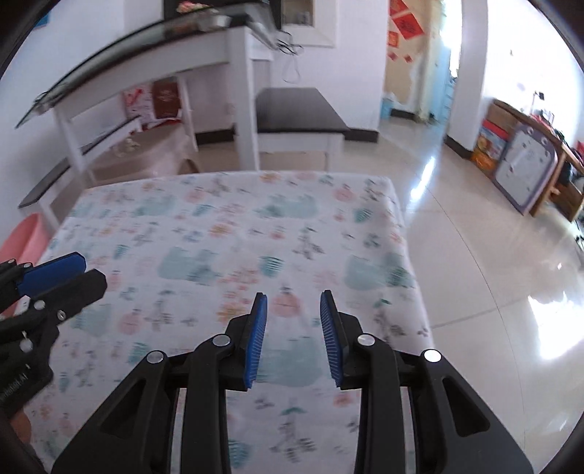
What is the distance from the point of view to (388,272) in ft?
0.587

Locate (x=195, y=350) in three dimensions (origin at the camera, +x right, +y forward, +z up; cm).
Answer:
(-3.6, 7.0, -4.1)

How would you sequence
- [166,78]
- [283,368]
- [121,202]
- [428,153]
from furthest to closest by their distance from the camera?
[428,153], [166,78], [121,202], [283,368]

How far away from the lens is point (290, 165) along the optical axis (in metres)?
1.327

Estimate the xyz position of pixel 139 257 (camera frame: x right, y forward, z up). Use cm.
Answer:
(-16.0, 19.5, -1.8)

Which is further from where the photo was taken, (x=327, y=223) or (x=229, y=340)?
(x=327, y=223)

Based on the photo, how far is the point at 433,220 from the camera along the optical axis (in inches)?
39.16

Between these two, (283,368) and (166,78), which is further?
(166,78)

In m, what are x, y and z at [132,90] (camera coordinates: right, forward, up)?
(-1.173, 1.044, 1.091)

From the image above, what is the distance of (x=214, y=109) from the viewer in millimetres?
1414

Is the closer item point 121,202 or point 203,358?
point 203,358

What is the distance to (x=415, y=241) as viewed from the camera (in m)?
0.890

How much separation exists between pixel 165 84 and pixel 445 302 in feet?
6.608

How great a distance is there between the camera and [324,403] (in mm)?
114

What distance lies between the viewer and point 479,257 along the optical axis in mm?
818

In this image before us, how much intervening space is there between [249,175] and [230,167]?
1174 mm

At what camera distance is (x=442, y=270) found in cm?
77.5

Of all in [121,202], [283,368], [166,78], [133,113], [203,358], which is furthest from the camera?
[133,113]

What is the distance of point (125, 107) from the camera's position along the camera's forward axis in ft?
3.681

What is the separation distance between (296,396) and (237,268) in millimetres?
116

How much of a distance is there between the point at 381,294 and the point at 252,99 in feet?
1.526

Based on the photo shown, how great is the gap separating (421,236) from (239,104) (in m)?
0.904

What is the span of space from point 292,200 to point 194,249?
0.119m
